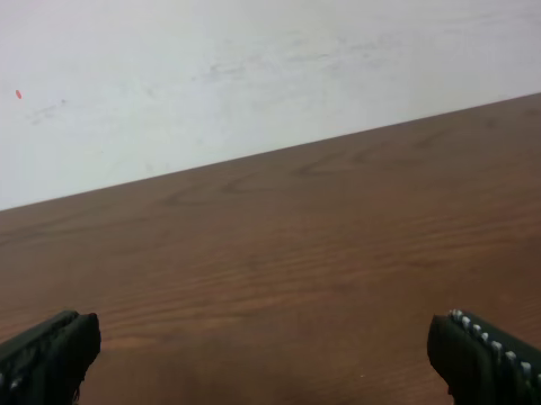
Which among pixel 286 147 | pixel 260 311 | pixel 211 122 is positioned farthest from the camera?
pixel 286 147

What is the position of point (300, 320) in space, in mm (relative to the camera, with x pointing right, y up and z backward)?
(25, -100, -311)

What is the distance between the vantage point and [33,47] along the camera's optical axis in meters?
0.490

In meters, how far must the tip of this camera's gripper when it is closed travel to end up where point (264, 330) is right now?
0.224

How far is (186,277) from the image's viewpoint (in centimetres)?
37.9

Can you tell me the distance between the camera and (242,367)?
0.279 metres

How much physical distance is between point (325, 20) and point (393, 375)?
502 millimetres

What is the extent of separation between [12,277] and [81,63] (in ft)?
0.988

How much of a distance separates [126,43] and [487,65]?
612 mm

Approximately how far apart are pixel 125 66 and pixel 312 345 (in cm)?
46.2

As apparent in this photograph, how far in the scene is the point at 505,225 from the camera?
0.381 m

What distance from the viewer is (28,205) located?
58.3 cm

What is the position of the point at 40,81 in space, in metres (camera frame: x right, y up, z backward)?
(-0.326, 0.171, -0.510)

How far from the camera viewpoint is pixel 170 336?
0.314 meters

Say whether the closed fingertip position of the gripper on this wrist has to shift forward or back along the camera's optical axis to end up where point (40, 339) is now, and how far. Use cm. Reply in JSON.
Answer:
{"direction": "back", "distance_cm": 1.9}

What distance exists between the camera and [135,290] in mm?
371

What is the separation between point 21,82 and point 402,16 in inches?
22.84

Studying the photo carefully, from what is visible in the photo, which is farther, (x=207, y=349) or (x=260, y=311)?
(x=260, y=311)

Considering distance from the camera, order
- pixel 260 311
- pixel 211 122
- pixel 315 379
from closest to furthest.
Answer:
pixel 315 379 < pixel 260 311 < pixel 211 122

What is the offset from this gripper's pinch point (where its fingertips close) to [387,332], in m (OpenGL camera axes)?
(0.094, -0.069, -0.193)

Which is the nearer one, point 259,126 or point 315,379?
point 315,379

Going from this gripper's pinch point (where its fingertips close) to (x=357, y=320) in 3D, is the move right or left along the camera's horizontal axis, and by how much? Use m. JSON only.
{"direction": "right", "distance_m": 0.074}

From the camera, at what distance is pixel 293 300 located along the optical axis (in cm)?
33.1

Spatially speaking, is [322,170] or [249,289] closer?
[249,289]

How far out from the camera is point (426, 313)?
0.300m

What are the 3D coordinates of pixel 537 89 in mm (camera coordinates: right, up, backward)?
(515, 219, -706)
